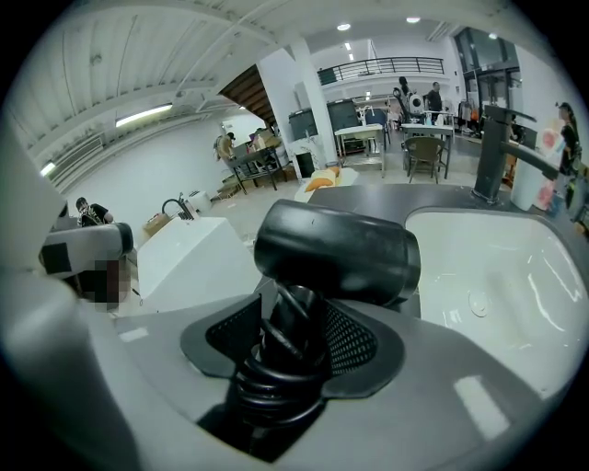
What's the depth to the point at (364,142) in m? Leave out the unit. 2.06
What is the distance between the point at (248,245) and the point at (348,131), measured point to point in m? Leave out the unit. 2.27
What's the depth to the point at (248,245) in m? Leave out the unit. 1.65
Is it the point at (261,191) or the point at (205,262) that's farther from the camera? point at (261,191)
